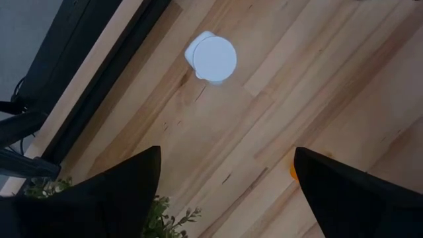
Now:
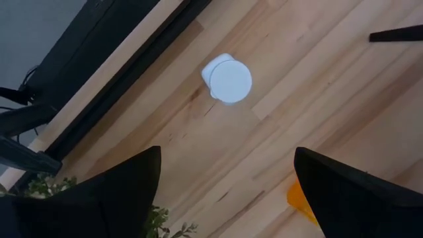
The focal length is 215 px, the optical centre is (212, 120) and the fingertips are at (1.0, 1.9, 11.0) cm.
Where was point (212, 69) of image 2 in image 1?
[193, 49]
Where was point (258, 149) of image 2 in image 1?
[255, 126]
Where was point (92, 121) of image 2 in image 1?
[83, 120]
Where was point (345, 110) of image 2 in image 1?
[339, 76]
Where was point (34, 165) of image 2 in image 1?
[33, 172]
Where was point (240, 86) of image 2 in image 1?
[225, 62]
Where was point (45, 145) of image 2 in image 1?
[41, 150]
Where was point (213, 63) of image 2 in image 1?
[194, 43]
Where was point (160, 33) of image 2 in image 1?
[138, 20]
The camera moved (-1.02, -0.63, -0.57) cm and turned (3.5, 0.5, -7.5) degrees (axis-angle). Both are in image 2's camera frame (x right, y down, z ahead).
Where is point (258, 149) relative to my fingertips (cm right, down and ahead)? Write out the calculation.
Match in image 1: (255, 126)
Lens distortion: small
Without the rotation = (255, 126) rotated by (-3.5, -0.5, 7.5) degrees = (251, 145)
Parallax in x = 251 − 258 = -7 px, too small to triangulate
Depth ≈ 30.6 cm
Right of the camera ≈ 6.4 cm
Down from the camera ≈ 4.0 cm
From the fingertips = (right, down, depth) − fingertips = (6.4, 4.0, 30.6) − (1.0, 1.9, 11.0) = (5.4, 2.1, 19.6) cm
Would the fingertips close on that exact spot? no
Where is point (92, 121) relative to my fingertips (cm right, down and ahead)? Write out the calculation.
Match in image 1: (83, 120)
Lens distortion: small
Without the rotation = (83, 120) rotated by (-3.5, -0.5, 7.5) degrees = (81, 116)
Parallax in x = 81 − 92 = -11 px
Pixels from centre = 81 − 212 = -131 px
Depth = (focal length × move right − pixels from centre × move ahead) / parallax = (215 × (-1.02) − (-131) × (-0.57)) / (-11) = (-219.3 − 74.67) / (-11) = -293.97 / (-11) = 26.7 cm
Right of the camera ≈ -15.2 cm
Down from the camera ≈ 0.0 cm
From the fingertips = (right, down, depth) − fingertips = (-15.2, 0.0, 26.7) − (1.0, 1.9, 11.0) = (-16.2, -1.9, 15.7) cm
Would the fingertips close on that exact spot? no
